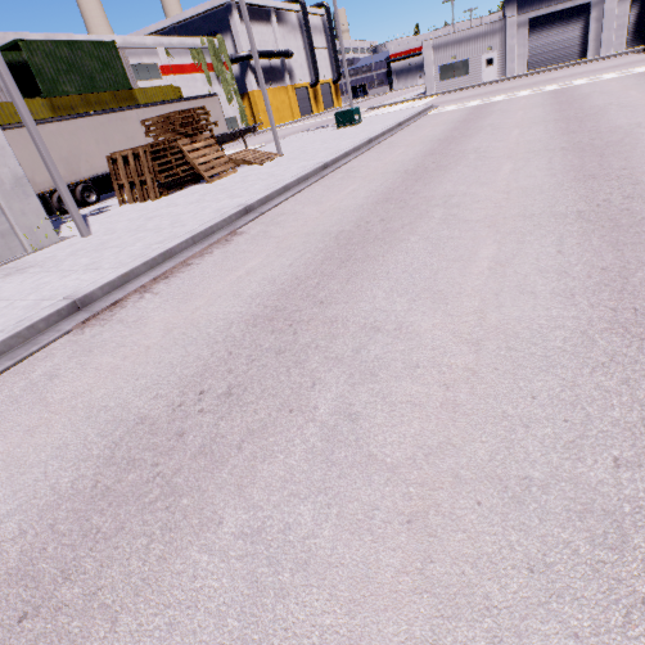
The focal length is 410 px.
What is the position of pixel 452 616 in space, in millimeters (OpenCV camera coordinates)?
(601, 1348, 1886)

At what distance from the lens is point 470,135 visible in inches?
562

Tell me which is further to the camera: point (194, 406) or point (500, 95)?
point (500, 95)

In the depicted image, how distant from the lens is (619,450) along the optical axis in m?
2.43

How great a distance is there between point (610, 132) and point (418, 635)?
12.0 meters

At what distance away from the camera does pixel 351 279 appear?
553 cm

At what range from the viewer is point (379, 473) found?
2.67 m

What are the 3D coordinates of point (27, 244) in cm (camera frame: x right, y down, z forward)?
(-824, -218, 1161)

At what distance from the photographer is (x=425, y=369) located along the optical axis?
3500mm

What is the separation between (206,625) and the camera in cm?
210

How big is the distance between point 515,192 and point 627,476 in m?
6.28

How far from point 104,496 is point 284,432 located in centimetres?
138

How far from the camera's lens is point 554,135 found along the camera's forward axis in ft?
36.5

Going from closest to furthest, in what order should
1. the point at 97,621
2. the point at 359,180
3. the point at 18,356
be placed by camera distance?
the point at 97,621, the point at 18,356, the point at 359,180

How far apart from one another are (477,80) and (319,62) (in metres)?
42.0

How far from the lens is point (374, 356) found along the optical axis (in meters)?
3.83

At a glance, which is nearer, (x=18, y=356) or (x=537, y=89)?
(x=18, y=356)

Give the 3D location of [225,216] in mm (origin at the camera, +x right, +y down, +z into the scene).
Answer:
(-2266, -2490, 9663)

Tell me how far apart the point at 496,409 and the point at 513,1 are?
49620 mm

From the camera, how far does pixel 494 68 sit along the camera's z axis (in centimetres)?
4155

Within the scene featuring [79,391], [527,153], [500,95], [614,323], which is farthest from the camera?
[500,95]

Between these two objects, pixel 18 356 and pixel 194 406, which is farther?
pixel 18 356

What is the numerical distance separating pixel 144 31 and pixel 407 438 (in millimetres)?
73861
